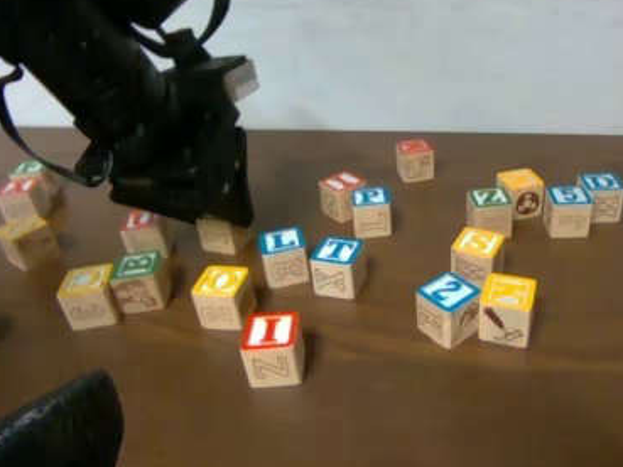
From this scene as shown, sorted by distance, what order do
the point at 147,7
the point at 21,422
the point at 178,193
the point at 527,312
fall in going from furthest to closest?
1. the point at 178,193
2. the point at 147,7
3. the point at 527,312
4. the point at 21,422

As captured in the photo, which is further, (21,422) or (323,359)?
(323,359)

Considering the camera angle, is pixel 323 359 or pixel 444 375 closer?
pixel 444 375

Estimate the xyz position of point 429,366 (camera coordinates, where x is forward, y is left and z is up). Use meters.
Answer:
(0.317, -0.070, -0.078)

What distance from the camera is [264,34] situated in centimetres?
60.0

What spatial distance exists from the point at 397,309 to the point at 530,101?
319 millimetres

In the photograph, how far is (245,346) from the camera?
31.0 centimetres

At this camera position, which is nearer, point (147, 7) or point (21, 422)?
point (21, 422)

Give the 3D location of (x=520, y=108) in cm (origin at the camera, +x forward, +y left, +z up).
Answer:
(55.8, -22.4, 13.4)

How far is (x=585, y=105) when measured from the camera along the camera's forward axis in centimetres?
53.6

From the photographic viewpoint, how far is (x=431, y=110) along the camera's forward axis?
58.9 centimetres

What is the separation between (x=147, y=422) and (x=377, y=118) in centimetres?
41.1

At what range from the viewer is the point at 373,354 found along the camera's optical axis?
332mm

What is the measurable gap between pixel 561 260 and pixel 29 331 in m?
0.374

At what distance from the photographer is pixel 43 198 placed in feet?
1.770

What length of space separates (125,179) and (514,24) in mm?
390

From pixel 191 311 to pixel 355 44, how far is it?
33.8cm

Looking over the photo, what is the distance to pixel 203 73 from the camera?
383 millimetres

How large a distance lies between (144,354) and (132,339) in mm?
19

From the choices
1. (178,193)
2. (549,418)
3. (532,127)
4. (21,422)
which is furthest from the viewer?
(532,127)

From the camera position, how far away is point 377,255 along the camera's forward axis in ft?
1.374

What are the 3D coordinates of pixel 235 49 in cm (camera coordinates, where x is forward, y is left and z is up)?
(61.9, 8.1, 20.4)

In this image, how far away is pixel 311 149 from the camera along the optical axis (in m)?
0.599
